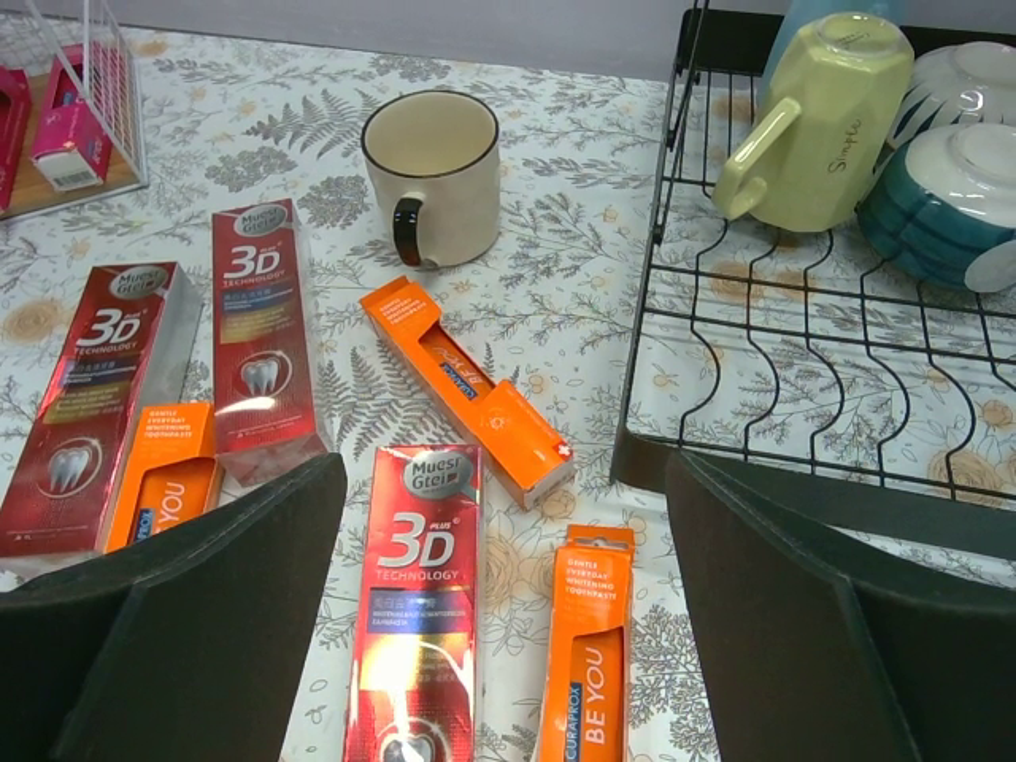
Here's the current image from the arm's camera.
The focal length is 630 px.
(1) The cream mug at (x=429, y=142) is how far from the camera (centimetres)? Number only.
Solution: 42.7
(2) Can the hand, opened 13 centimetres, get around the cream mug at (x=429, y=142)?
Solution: yes
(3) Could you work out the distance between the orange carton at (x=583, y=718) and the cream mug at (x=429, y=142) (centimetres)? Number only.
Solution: 36.1
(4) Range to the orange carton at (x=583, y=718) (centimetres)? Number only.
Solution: 27.2
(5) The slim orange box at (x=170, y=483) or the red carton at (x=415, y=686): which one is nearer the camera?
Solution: red carton
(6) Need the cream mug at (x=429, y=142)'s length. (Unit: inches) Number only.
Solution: 4.6
